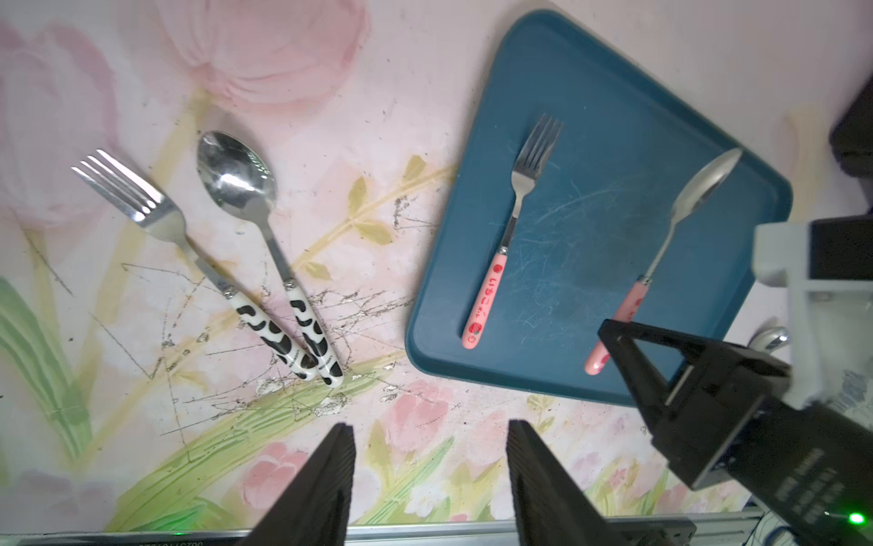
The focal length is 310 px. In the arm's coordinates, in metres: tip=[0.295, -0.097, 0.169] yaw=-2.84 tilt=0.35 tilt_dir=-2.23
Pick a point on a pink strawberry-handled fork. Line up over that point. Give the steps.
Pink strawberry-handled fork: pixel (507, 250)
Going straight down, the gripper lands at: (373, 282)
Gap right in the picture ~ 0.106 m
Gap up in the picture ~ 0.020 m
Picture right, in the arm's axes = (cos(yaw), sin(yaw)) = (cos(-2.84), sin(-2.84)) = (-0.955, -0.297)
Picture up, in the arm's axes = (-sin(yaw), cos(yaw)) = (0.297, -0.955)
Move = gap right * picture right + gap up * picture up = 0.106 * (-0.955, -0.297) + 0.020 * (0.297, -0.955) = (-0.095, -0.051) m
Goal = tip + move = (0.295, -0.097) + (-0.095, -0.051) = (0.200, -0.148) m
Length of the move = sqrt((-0.095)**2 + (-0.051)**2) = 0.108 m
Already lined up (within 0.02 m)? 0.108 >= 0.02, so no
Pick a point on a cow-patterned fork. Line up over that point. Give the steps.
Cow-patterned fork: pixel (156, 212)
Going straight down, the gripper lands at: (373, 282)
Gap right in the picture ~ -0.130 m
Gap up in the picture ~ 0.055 m
Picture right, in the arm's axes = (cos(yaw), sin(yaw)) = (cos(-2.84), sin(-2.84)) = (-0.955, -0.297)
Picture up, in the arm's axes = (-sin(yaw), cos(yaw)) = (0.297, -0.955)
Move = gap right * picture right + gap up * picture up = -0.130 * (-0.955, -0.297) + 0.055 * (0.297, -0.955) = (0.140, -0.014) m
Goal = tip + move = (0.295, -0.097) + (0.140, -0.014) = (0.435, -0.111) m
Length of the move = sqrt(0.140**2 + (-0.014)**2) = 0.141 m
Already lined up (within 0.02 m)? 0.141 >= 0.02, so no
